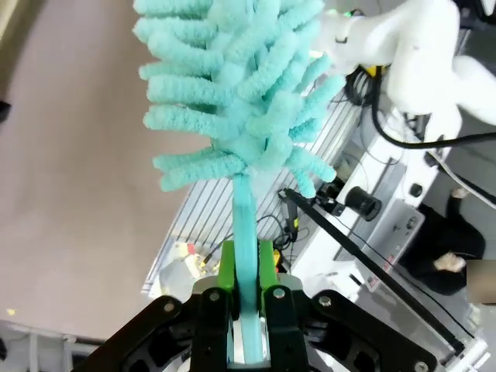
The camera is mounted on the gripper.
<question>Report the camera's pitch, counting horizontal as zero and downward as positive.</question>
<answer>50°</answer>
